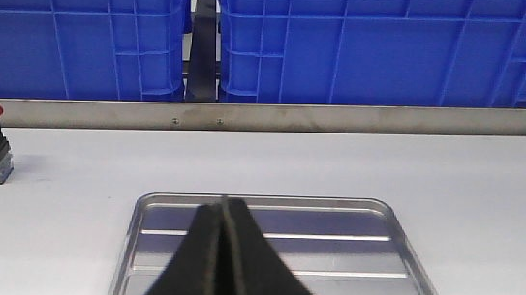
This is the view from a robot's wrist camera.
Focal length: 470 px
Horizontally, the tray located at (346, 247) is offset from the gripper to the right.
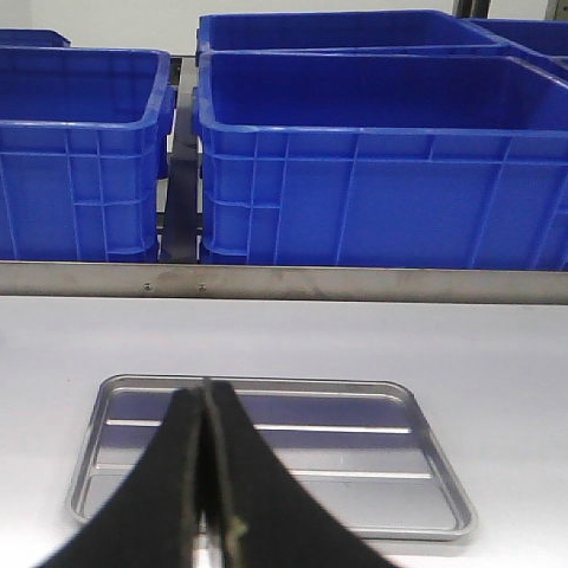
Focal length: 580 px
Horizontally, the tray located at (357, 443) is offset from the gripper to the right.
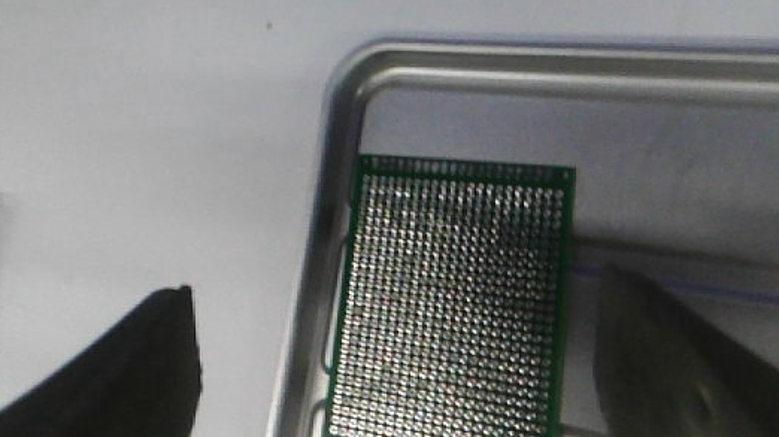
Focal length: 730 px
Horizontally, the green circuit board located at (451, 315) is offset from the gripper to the right.
